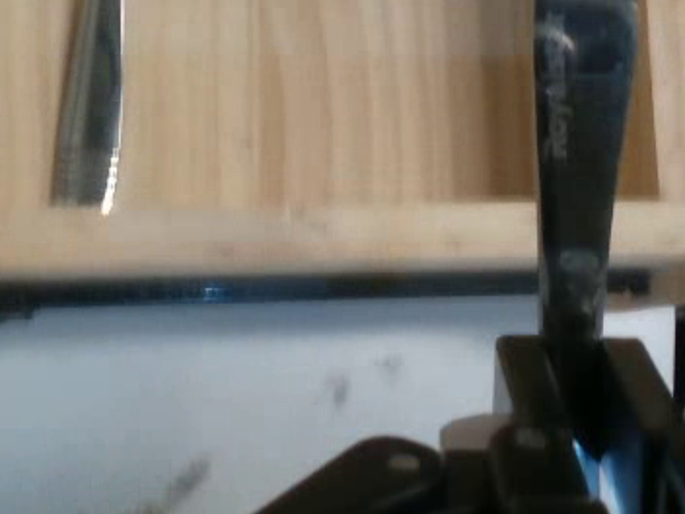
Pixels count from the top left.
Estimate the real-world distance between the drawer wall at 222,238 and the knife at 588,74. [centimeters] 15.5 centimeters.
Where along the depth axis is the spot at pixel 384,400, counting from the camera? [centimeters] 41.7 centimeters.
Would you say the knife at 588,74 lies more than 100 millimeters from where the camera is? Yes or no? Yes.
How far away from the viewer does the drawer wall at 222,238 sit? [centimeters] 30.2 centimeters.
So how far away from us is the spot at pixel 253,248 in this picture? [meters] 0.303 meters.
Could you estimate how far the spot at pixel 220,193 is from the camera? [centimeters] 40.2 centimeters.
